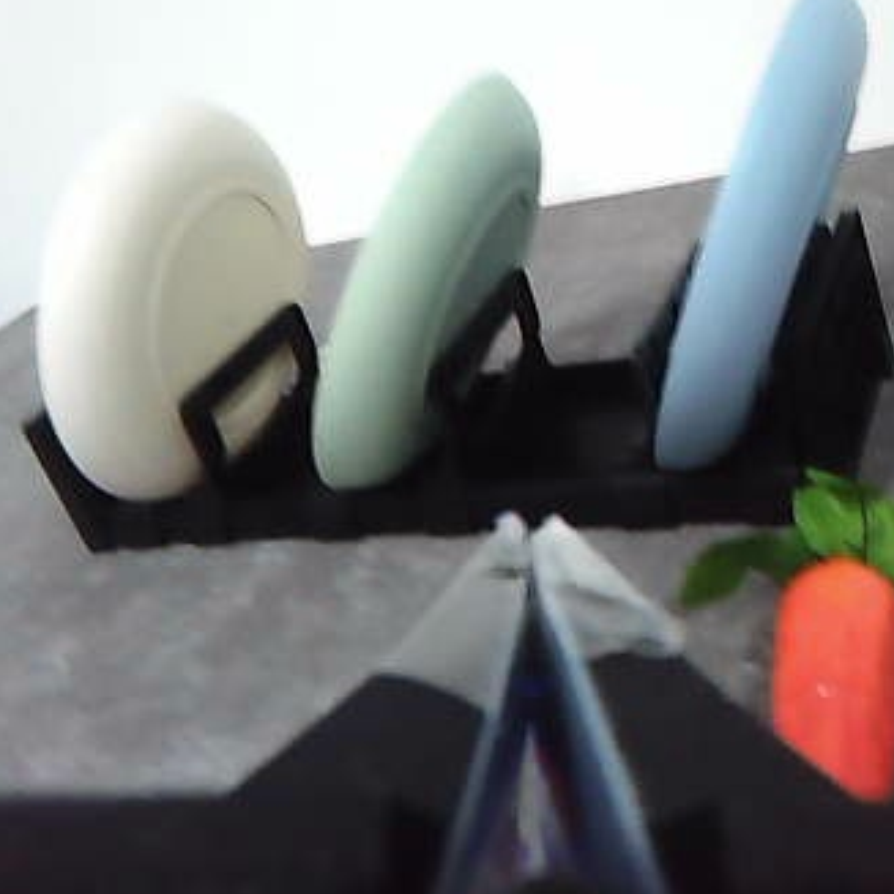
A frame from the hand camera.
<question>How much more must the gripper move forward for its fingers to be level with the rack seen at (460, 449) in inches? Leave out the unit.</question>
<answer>14.6</answer>
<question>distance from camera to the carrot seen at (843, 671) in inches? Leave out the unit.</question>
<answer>14.0</answer>
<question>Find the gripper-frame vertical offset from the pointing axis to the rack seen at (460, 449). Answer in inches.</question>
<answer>down by 7.0</answer>
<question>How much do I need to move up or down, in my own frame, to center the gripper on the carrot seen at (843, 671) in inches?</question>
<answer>down by 5.9</answer>
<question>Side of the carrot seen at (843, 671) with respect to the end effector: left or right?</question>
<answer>right</answer>
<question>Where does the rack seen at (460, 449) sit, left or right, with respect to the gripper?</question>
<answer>left</answer>
